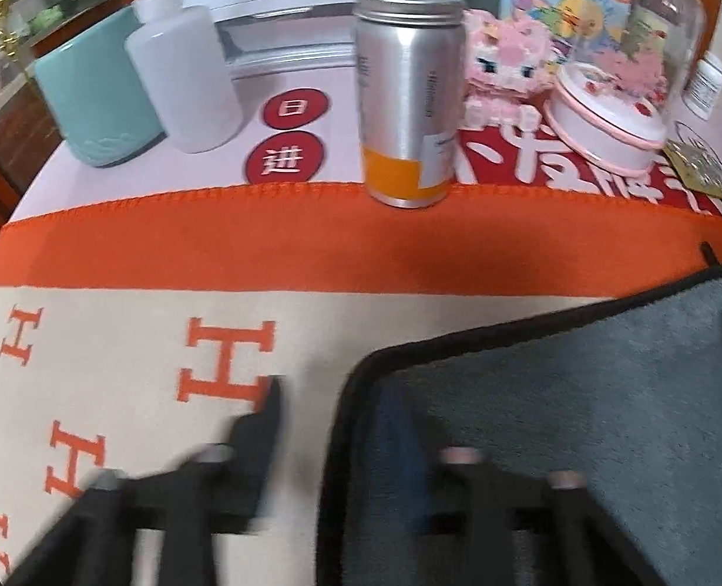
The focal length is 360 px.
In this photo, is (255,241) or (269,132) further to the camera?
(269,132)

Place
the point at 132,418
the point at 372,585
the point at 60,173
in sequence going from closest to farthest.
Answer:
the point at 372,585
the point at 132,418
the point at 60,173

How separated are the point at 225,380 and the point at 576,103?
0.285m

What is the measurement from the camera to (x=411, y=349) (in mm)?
144

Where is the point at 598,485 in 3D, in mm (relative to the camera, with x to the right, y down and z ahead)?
(102, 79, 111)

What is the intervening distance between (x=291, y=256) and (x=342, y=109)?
0.470 feet

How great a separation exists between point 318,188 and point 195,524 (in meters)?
0.188

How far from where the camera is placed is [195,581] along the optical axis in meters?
0.041

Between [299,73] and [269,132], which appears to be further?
[299,73]

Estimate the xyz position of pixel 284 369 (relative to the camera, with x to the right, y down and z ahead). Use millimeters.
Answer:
(-34, 34, 155)

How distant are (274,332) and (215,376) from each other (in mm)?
35

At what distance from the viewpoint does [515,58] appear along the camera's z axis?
7.60 inches

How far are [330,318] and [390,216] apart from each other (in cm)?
6.9

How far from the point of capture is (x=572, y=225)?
190 millimetres

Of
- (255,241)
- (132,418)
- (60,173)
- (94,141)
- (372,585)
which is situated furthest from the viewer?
(60,173)

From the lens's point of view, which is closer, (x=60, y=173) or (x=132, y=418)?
(x=132, y=418)

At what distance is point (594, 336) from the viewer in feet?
0.474

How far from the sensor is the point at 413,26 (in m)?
0.115

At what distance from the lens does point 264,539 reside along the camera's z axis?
118mm

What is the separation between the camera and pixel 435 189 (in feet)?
0.617

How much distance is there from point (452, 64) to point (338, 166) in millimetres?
105

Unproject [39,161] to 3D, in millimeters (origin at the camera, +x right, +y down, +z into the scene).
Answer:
(-974, -415, 722)

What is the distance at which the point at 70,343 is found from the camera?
16.3 cm
